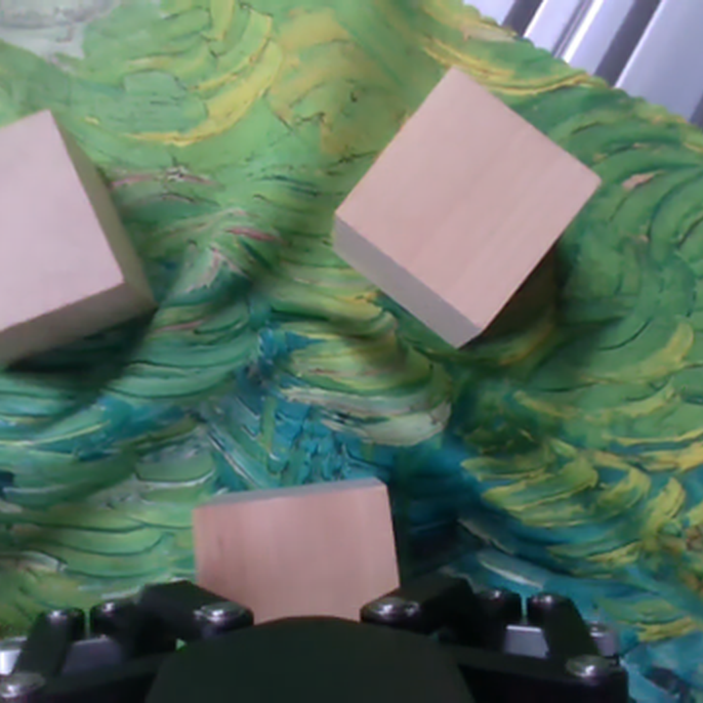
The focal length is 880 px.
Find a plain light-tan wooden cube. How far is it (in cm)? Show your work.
Pixel: (465, 202)
Opposite edges: (391, 295), (527, 123)
Size in the image = √((527 − 391)² + (295 − 123)²) = 219 px
Actual size ≈ 7.2 cm
Depth = focal length × actual size ÷ size in the image = 880 × 7.2 ÷ 219 = 28.9 cm
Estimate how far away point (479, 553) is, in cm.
31.4
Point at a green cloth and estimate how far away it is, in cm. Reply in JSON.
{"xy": [661, 457], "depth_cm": 32.0}
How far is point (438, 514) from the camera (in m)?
0.32
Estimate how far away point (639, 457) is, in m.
0.32
